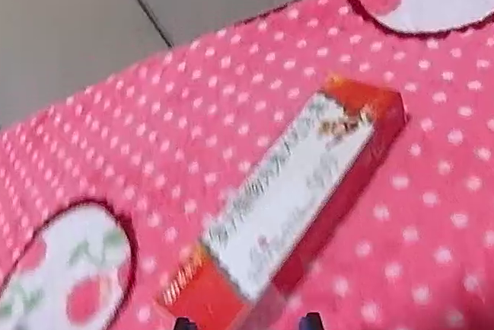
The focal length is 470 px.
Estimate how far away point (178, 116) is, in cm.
29.4
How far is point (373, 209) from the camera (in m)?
0.196
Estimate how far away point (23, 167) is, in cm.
35.2
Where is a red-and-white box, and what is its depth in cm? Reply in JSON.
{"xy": [250, 258], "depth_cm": 17.9}
